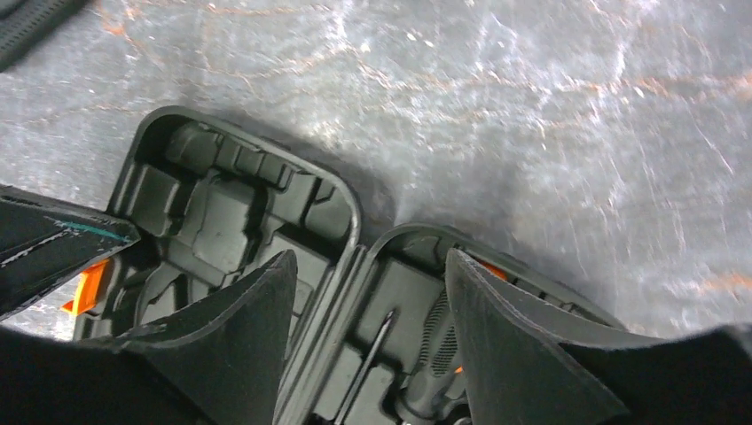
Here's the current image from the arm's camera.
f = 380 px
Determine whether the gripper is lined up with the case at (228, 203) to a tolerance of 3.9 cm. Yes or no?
no

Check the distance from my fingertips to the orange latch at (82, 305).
19.8 cm

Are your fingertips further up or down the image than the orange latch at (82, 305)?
up

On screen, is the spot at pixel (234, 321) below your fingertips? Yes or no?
yes

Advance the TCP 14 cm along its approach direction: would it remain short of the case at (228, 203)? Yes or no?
no

